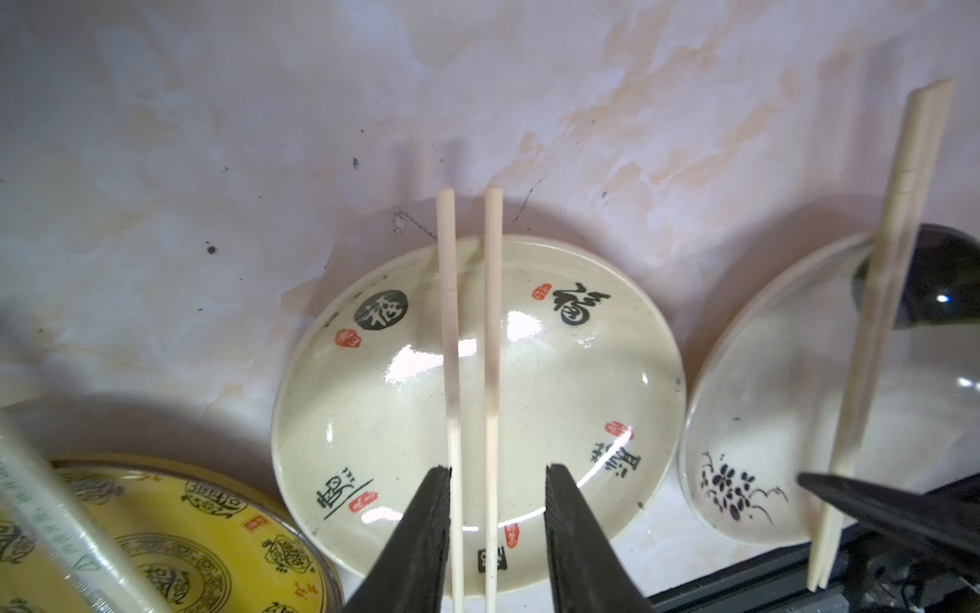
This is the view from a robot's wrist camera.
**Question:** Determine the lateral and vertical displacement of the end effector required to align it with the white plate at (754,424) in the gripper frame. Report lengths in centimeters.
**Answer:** The in-plane displacement from the gripper axis to the white plate at (754,424) amounts to 12.6 centimeters to the right and 4.0 centimeters down.

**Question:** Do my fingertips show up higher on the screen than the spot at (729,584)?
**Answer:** Yes.

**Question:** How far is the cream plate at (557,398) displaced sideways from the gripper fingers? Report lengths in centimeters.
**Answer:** The side offset from the fingertips to the cream plate at (557,398) works out to 2.7 centimeters to the right.

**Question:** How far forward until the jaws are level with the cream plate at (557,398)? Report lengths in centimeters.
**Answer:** The approach-axis offset between the TCP and the cream plate at (557,398) is 4.7 centimeters.

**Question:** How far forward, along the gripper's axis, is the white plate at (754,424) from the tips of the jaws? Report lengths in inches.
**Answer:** In the gripper's forward direction, the gap from the tips to the white plate at (754,424) measures 2.3 inches.

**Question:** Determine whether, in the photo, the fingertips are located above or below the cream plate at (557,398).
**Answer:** The fingertips appear below the cream plate at (557,398) in the photo.

